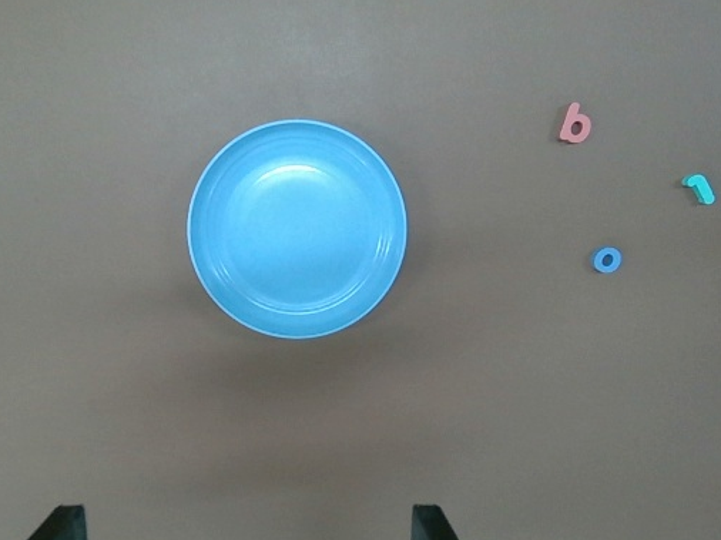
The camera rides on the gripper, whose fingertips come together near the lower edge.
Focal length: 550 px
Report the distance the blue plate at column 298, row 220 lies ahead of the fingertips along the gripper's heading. 36.0 centimetres
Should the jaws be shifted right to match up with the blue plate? Yep
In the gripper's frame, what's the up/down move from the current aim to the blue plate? 11.3 centimetres up
